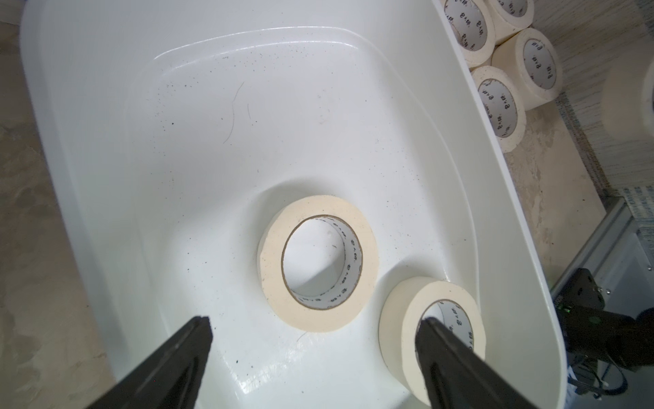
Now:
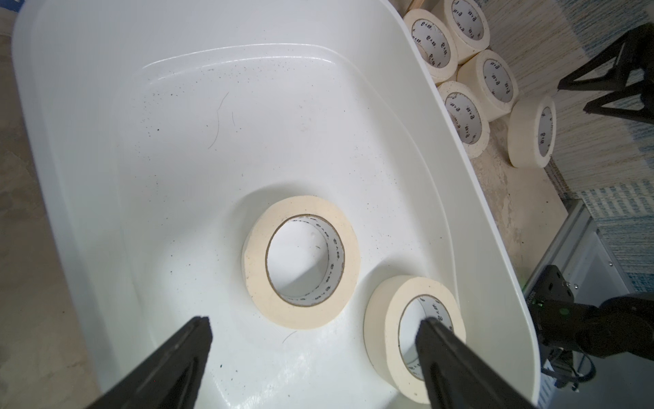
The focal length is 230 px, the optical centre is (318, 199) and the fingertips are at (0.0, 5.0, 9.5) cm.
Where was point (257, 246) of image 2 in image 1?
[273, 248]
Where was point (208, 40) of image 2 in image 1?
[222, 26]
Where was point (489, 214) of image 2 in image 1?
[521, 215]
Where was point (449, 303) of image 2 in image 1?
[470, 308]
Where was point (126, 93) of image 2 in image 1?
[139, 85]
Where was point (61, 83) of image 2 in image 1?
[73, 78]
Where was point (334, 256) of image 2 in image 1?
[351, 257]
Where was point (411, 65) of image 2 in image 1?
[443, 48]
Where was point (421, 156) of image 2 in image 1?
[448, 151]
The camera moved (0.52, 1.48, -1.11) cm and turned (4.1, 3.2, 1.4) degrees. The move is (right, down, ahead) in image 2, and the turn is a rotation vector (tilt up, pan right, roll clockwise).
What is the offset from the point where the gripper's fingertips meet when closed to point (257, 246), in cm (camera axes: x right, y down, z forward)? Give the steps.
Same point in image 1: (273, 248)
Lens distortion: small
With the camera's turn undone = (273, 248) rotated by (-4.1, -3.2, -1.4) degrees = (260, 268)
Disparity in y = 268 - 246 = 22 px
Pixels from centre = 268 - 199 = 69 px
Depth = (focal length * move down - pixels from centre * move ahead) / disparity = (230 * 1.48 - 69 * (-1.11)) / 22 = (340.4 - (-76.59)) / 22 = 416.99 / 22 = 19.0 cm
Right of the camera: about -5.0 cm
Down from the camera: about 3.7 cm
Offset = (right, down, depth) - fingertips = (-5.0, 3.7, 19.0) - (0.0, 5.0, 9.5) = (-5.0, -1.3, 9.5) cm
Would the fingertips close on that exact spot? no
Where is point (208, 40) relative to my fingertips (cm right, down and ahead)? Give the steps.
Same point in image 1: (222, 26)
Lens distortion: small
With the camera's turn undone = (222, 26) rotated by (-4.1, -3.2, -1.4) degrees = (208, 49)
Disparity in y = 49 - 40 = 9 px, too small to triangulate
Estimated depth: about 21.4 cm
Right of the camera: about -10.3 cm
Down from the camera: about -13.9 cm
Offset = (right, down, depth) - fingertips = (-10.3, -13.9, 21.4) - (0.0, 5.0, 9.5) = (-10.3, -18.9, 11.9) cm
Would the fingertips close on that exact spot? no
